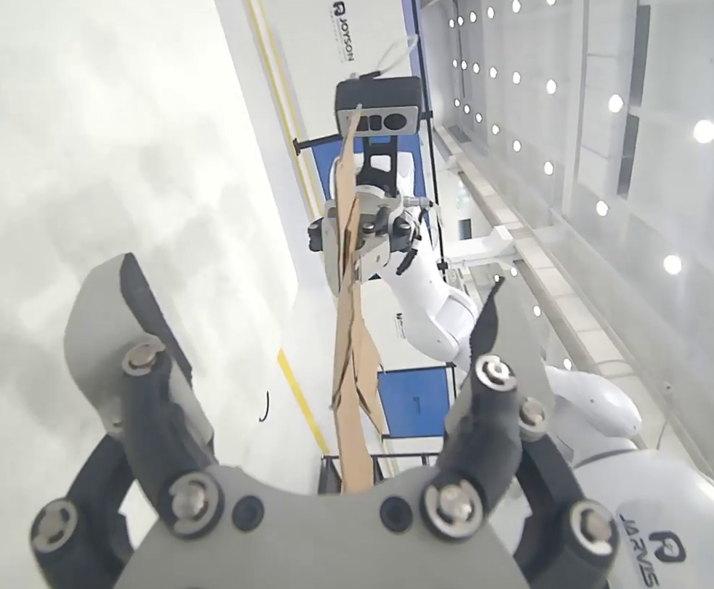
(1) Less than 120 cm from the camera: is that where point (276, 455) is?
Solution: no
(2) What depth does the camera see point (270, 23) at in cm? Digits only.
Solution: 240
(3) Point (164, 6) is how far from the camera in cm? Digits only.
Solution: 36
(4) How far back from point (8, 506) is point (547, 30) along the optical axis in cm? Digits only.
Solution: 443
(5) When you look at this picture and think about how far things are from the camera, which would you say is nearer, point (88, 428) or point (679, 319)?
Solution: point (88, 428)
